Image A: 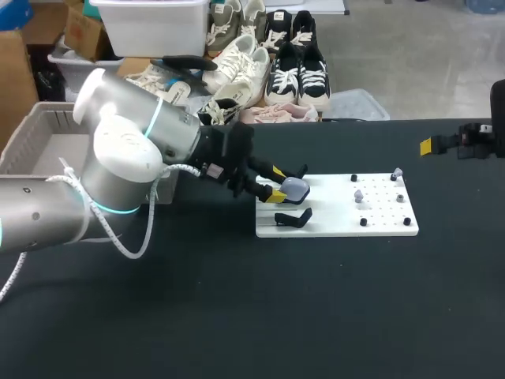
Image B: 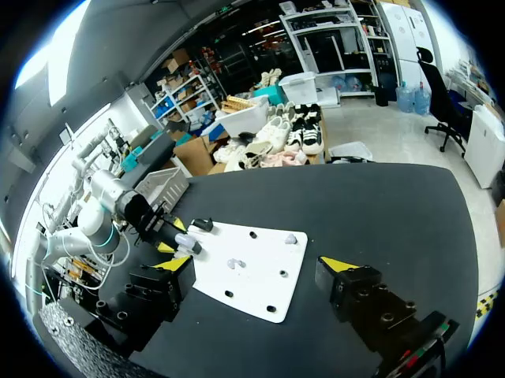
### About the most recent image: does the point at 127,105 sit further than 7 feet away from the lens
Yes

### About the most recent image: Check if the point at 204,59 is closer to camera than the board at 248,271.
No

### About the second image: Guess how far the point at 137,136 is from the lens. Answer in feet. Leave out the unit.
9.4

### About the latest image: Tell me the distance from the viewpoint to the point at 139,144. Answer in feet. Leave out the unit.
9.2

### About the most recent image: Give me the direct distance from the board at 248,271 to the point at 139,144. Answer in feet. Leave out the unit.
12.3

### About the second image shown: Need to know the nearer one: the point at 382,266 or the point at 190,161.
point at 382,266

